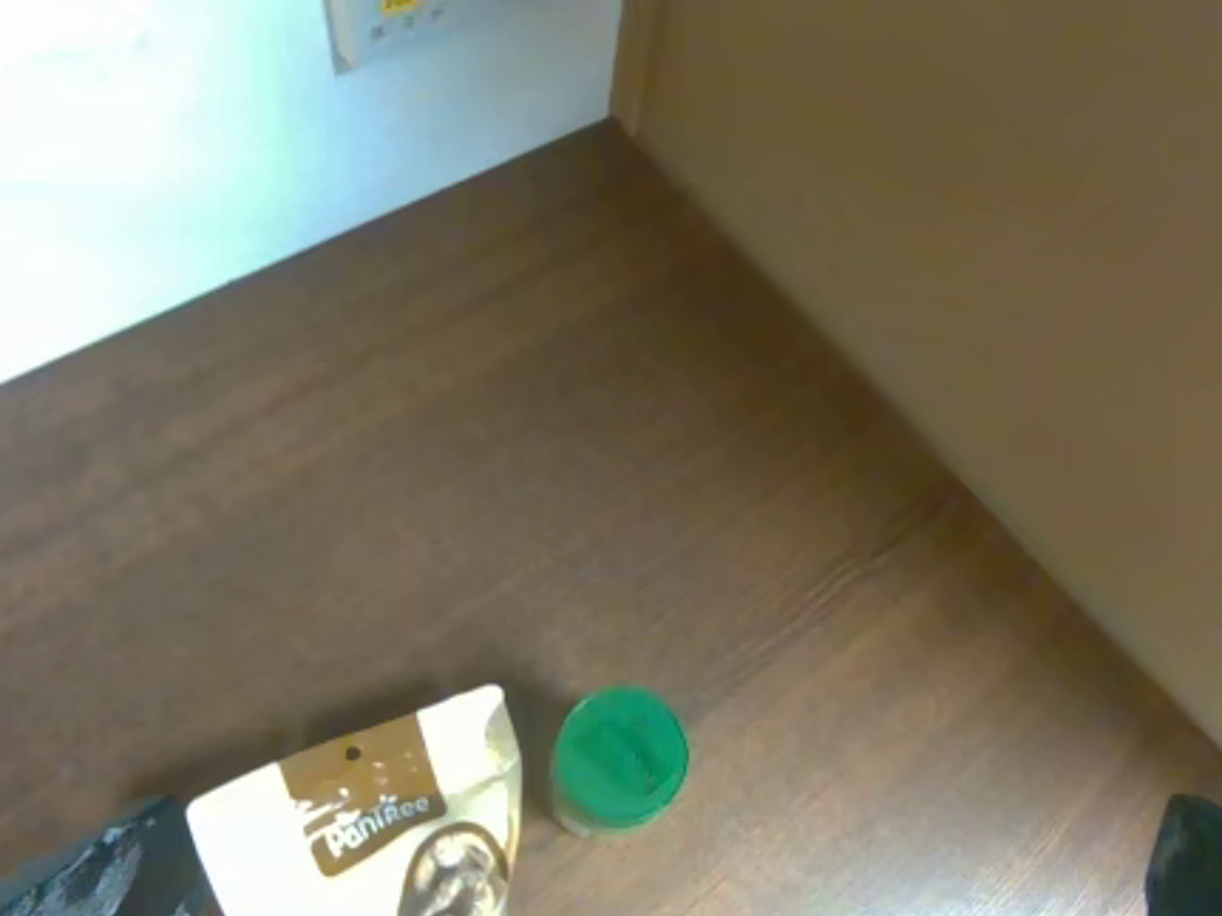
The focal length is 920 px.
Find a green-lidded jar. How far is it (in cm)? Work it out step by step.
Location: (622, 741)
Opposite edges: (620, 687), (620, 829)
Apparent span = 829 - 687 = 142 px
Actual span ≈ 6.7 cm
Depth = focal length * actual span / apparent span = 920 * 6.7 / 142 = 43.4 cm
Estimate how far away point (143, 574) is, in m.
0.53
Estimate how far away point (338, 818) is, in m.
0.46
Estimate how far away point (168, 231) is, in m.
0.56
